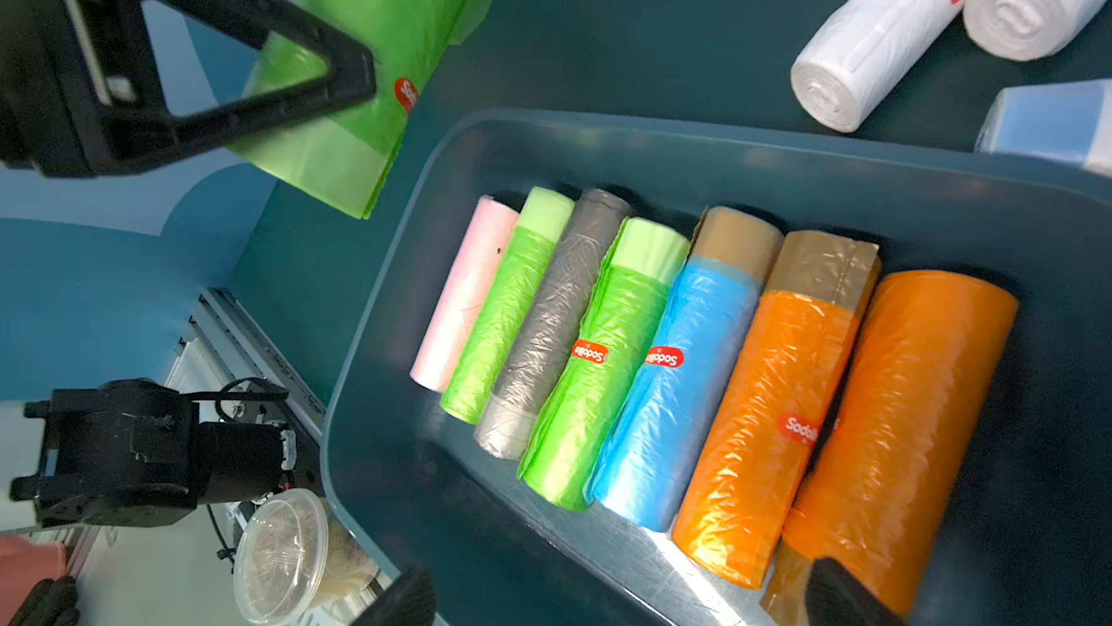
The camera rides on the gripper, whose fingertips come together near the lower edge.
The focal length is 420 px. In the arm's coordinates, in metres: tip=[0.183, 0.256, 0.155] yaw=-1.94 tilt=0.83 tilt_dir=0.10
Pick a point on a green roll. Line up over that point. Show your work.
Green roll: pixel (649, 251)
Where the gripper would land: (715, 543)
Gap right in the image ≈ -0.026 m
Gap up in the image ≈ 0.133 m
Image right, in the arm's axes = (cos(yaw), sin(yaw)) = (cos(-1.94), sin(-1.94)) = (-0.361, -0.933)
Image up, in the arm's axes = (-sin(yaw), cos(yaw)) = (0.933, -0.361)
Move = gap right * image right + gap up * image up = -0.026 * (-0.361, -0.933) + 0.133 * (0.933, -0.361) = (0.133, -0.024) m
Goal = tip + move = (0.183, 0.256) + (0.133, -0.024) = (0.316, 0.232) m
Length of the move = sqrt(0.133^2 + (-0.024)^2) = 0.135 m
Lined up before the move (within 0.02 m)? 0.135 >= 0.02, so no
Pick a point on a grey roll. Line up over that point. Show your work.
Grey roll: pixel (541, 350)
Where the gripper would land: (715, 543)
Gap right in the image ≈ -0.093 m
Gap up in the image ≈ 0.091 m
Image right, in the arm's axes = (cos(yaw), sin(yaw)) = (cos(-1.94), sin(-1.94)) = (-0.361, -0.933)
Image up, in the arm's axes = (-sin(yaw), cos(yaw)) = (0.933, -0.361)
Move = gap right * image right + gap up * image up = -0.093 * (-0.361, -0.933) + 0.091 * (0.933, -0.361) = (0.118, 0.054) m
Goal = tip + move = (0.183, 0.256) + (0.118, 0.054) = (0.301, 0.310) m
Length of the move = sqrt(0.118^2 + 0.054^2) = 0.130 m
Lined up before the move (within 0.02 m)? 0.130 >= 0.02, so no
